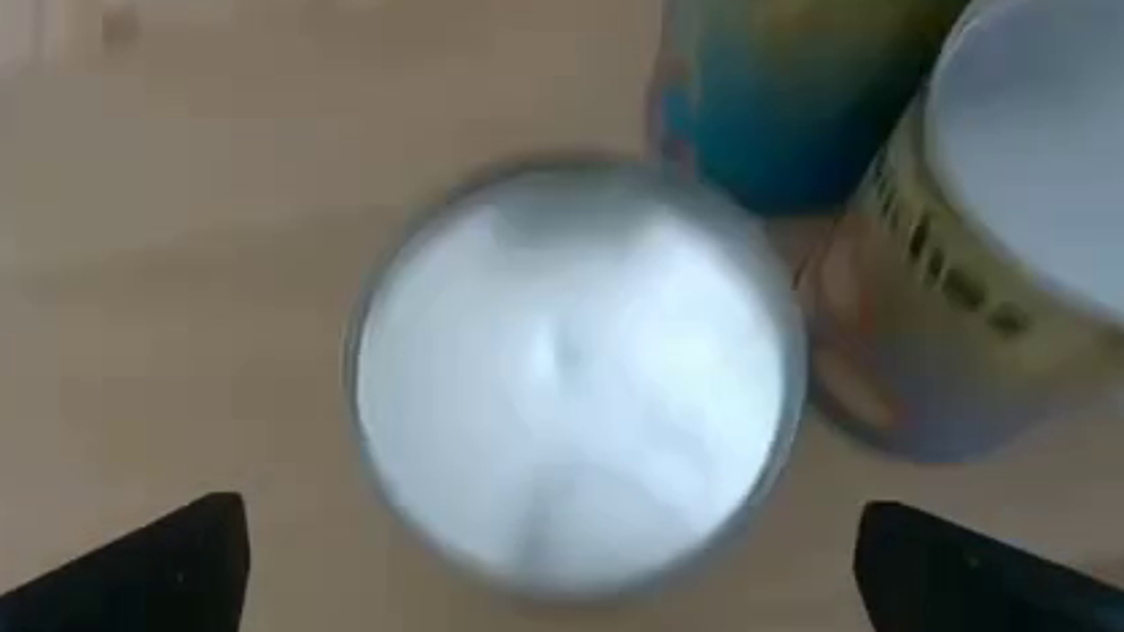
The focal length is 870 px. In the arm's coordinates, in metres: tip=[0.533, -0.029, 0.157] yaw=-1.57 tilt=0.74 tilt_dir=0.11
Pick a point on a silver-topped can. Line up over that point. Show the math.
Silver-topped can: at (568, 375)
Where the gripper would land: (578, 571)
Offset right in the image: about -0.001 m
Offset up in the image: about 0.028 m
Image right, in the arm's axes = (cos(yaw), sin(yaw)) = (cos(-1.57), sin(-1.57)) = (0.001, -1.000)
Image up, in the arm's axes = (-sin(yaw), cos(yaw)) = (1.000, 0.001)
Move = offset right * image right + offset up * image up = -0.001 * (0.001, -1.000) + 0.028 * (1.000, 0.001) = (0.028, 0.001) m
New position = tip + move = (0.533, -0.029) + (0.028, 0.001) = (0.561, -0.028) m
Length of the move = sqrt(0.028^2 + 0.001^2) = 0.028 m
Lined up to begin with (within 0.02 m)? 0.028 >= 0.02, so no
